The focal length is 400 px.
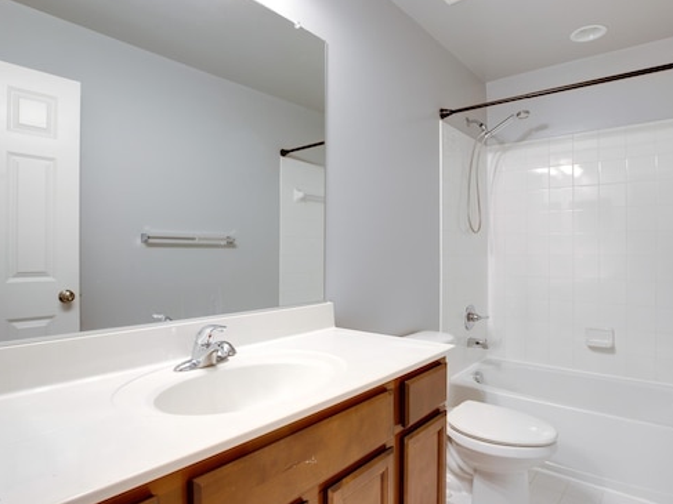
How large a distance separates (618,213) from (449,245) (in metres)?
1.07

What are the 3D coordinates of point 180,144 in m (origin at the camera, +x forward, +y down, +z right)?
(1.20, -0.32, -0.46)

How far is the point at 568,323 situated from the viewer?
249cm

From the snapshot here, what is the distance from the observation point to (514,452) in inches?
60.9

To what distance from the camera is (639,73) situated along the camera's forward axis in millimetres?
1691

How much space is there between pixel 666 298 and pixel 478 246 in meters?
1.09

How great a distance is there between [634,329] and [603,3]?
5.92 ft

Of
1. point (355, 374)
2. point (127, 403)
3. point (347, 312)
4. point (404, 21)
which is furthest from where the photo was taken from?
point (404, 21)

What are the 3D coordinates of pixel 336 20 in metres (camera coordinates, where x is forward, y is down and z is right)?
(1.61, -0.95, 0.00)

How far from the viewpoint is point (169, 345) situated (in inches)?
43.1

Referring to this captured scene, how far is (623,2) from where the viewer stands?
72.3 inches

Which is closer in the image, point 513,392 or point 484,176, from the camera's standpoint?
point 513,392

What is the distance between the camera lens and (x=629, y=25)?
6.66 ft

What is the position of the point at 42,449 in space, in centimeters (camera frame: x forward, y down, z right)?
(60, 28, -42)

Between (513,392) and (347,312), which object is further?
(513,392)

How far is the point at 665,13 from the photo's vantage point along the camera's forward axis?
1909mm

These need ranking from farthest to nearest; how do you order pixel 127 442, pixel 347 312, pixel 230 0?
pixel 347 312 > pixel 230 0 > pixel 127 442

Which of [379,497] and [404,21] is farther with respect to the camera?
[404,21]

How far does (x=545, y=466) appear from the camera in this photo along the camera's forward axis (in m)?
2.04

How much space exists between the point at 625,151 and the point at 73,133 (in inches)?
108

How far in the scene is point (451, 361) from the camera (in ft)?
7.29

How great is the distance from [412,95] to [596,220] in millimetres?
1434

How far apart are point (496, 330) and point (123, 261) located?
2436 millimetres
